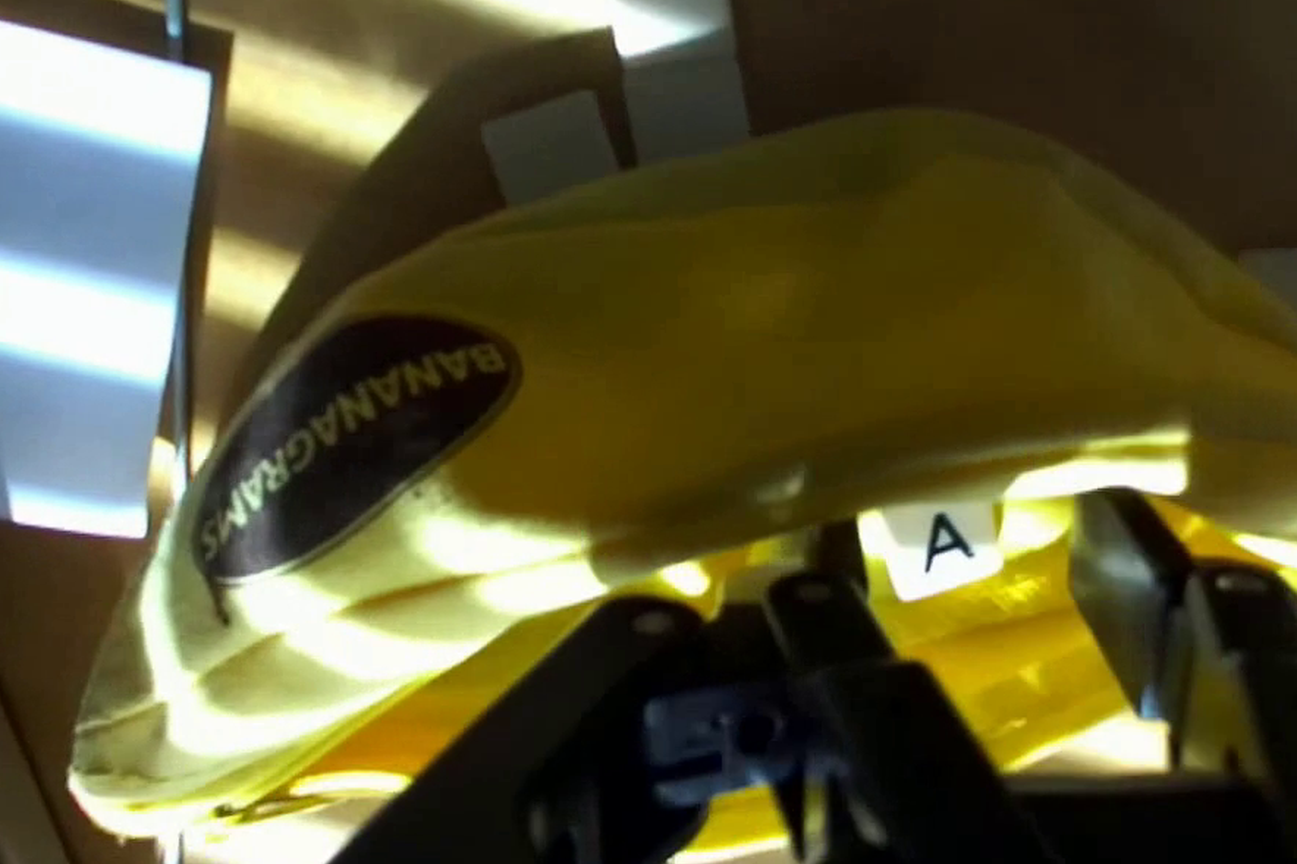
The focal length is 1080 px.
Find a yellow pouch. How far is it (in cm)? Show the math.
Position in the image: (850, 317)
Opposite edges: (156, 547), (1290, 316)
Span in the image = √((1290 - 156)² + (547 - 316)²) = 1157 px
True span ≈ 15.6 cm
Distance = focal length × true span / span in the image = 1080 × 15.6 / 1157 = 14.6 cm
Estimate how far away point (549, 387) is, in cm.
13.6
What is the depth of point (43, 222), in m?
0.168
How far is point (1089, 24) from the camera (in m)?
0.176
